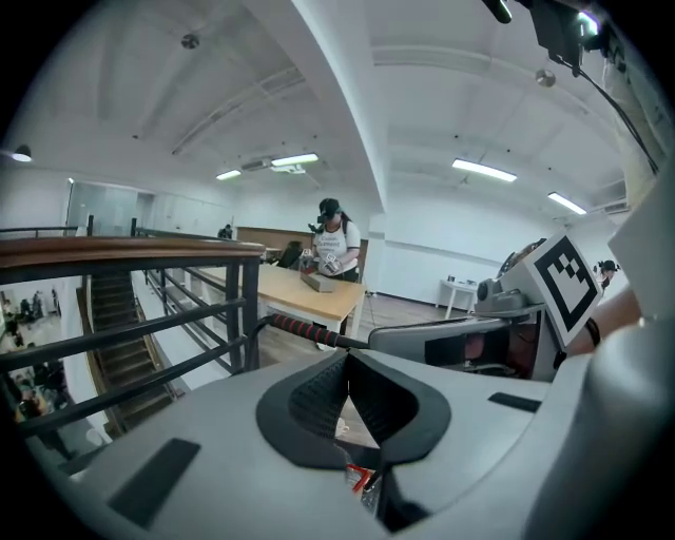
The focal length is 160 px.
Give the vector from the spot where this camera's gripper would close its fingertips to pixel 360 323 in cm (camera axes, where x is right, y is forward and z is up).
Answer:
(24.5, 228.9, -73.5)

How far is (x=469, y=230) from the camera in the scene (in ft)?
11.202

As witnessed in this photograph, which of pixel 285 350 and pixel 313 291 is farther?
pixel 285 350

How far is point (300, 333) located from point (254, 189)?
22.058ft

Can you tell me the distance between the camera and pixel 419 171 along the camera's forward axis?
10.733 ft

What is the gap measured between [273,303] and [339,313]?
0.361 m

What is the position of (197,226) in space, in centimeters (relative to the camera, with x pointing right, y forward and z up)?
(-485.2, 417.9, 152.6)

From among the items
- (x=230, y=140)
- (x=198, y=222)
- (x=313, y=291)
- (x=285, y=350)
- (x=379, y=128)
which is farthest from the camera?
(x=198, y=222)

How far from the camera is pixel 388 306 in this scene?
3.491 meters

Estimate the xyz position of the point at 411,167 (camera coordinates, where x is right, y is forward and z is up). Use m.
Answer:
(1.637, 3.308, 2.525)

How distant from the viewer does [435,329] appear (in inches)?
4.37

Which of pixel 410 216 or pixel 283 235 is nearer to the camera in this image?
pixel 410 216

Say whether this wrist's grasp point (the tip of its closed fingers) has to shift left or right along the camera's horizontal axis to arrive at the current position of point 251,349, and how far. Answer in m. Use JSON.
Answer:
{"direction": "left", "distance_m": 0.287}

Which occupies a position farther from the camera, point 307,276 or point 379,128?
point 379,128

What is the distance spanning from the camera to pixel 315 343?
169.9 centimetres

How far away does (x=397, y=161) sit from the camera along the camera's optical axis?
132.17 inches

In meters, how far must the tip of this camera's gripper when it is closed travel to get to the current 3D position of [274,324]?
0.366

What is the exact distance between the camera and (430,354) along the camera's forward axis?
105 mm

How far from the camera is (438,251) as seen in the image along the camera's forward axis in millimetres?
3775

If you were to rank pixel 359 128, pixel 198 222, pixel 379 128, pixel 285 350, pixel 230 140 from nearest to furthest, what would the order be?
pixel 359 128 → pixel 285 350 → pixel 379 128 → pixel 230 140 → pixel 198 222

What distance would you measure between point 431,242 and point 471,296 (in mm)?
1866

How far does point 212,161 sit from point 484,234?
8297mm

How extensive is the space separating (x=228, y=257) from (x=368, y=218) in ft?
13.620

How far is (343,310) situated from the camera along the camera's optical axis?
791mm

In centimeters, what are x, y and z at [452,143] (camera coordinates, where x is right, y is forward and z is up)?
(206.7, 221.5, 242.9)

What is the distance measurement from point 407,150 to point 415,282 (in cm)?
315.7

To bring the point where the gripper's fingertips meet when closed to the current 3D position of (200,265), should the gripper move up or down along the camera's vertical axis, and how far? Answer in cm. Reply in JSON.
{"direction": "up", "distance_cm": 7.4}
